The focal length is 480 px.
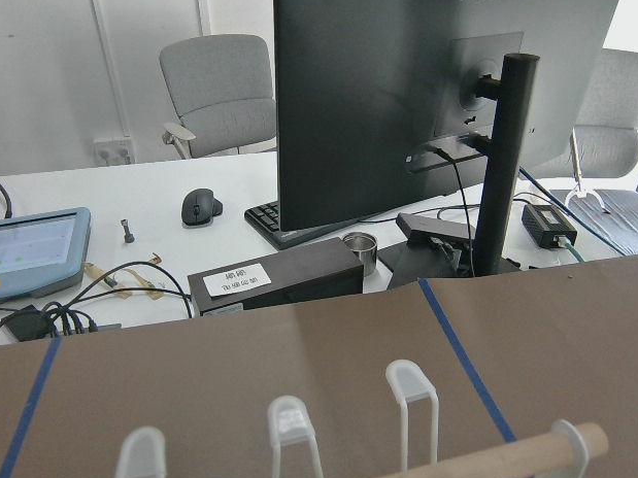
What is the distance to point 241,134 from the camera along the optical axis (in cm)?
196.6

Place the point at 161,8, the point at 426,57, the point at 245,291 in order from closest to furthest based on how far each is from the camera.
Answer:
the point at 426,57, the point at 245,291, the point at 161,8

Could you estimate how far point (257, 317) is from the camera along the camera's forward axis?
51.5 cm

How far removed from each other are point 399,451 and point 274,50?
0.39 m

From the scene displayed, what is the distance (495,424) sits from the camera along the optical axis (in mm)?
400

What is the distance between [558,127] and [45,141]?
2.23 meters

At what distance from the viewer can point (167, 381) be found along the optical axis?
0.44 metres

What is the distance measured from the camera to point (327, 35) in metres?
0.48

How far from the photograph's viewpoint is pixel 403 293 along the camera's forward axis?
1.783 feet

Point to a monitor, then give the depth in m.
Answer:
(424, 102), 0.578 m

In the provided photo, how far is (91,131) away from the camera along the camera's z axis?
2.24 meters

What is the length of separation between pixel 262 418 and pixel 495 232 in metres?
0.39

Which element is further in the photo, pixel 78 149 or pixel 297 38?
pixel 78 149

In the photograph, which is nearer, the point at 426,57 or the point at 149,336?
the point at 149,336

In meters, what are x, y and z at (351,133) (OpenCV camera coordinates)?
(0.039, -0.124, 0.558)

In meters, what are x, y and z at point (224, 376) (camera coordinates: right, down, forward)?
(-0.089, 0.129, 0.448)

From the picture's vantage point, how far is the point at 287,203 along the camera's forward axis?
0.57 metres

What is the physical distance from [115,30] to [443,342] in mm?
2120
